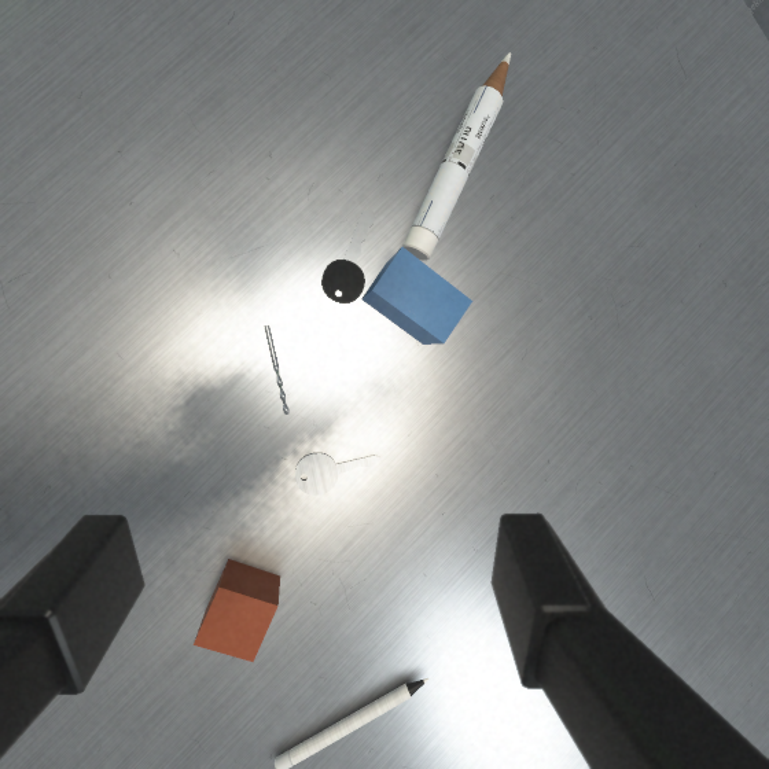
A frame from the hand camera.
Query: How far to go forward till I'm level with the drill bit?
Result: 0.181 metres.
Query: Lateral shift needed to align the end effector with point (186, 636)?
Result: 0.102 metres left.
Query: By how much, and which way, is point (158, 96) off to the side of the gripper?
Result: 0.104 metres left.
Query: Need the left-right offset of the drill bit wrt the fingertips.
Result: 0.047 metres left.
